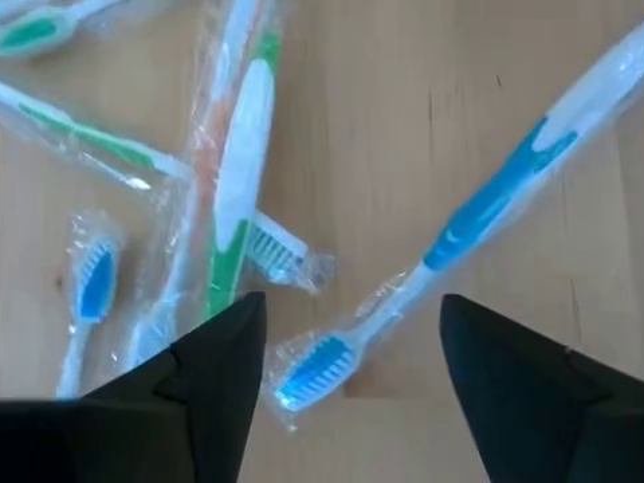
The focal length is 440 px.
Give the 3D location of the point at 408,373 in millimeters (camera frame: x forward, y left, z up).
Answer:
(146, -29, -44)

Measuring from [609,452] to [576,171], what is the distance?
0.111 metres

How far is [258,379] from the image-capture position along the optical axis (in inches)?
3.80

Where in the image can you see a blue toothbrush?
(495, 213)

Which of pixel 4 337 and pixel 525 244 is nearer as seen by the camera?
pixel 525 244

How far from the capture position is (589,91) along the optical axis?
13.8 centimetres

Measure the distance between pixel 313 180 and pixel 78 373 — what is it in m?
0.113

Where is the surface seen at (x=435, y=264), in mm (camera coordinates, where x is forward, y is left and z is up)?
(147, -38, -8)

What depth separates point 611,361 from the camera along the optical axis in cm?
13.7

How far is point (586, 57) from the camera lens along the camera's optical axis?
144mm

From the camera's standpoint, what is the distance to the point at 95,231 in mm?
167

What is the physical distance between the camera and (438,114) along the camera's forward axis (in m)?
0.151

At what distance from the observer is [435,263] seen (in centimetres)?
14.7

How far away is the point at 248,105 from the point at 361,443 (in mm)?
118

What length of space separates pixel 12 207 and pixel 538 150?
200 mm

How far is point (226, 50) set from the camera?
0.141 meters

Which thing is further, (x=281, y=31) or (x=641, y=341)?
(x=281, y=31)
